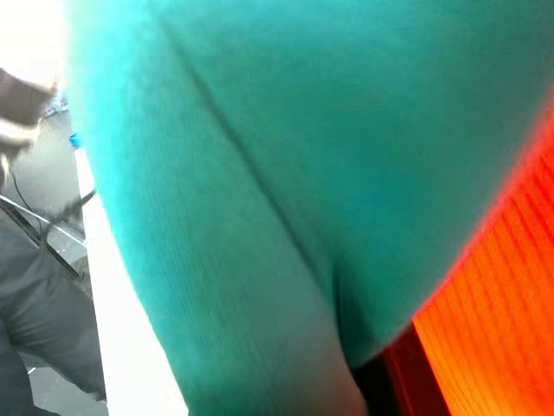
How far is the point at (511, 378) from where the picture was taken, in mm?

111 mm.

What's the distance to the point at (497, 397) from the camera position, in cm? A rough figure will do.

12 cm.

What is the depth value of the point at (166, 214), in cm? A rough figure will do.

5 cm.

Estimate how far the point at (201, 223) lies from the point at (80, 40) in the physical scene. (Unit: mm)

41 mm.

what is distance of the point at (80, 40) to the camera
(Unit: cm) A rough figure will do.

6 cm.

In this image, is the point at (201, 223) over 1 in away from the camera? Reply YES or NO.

YES.

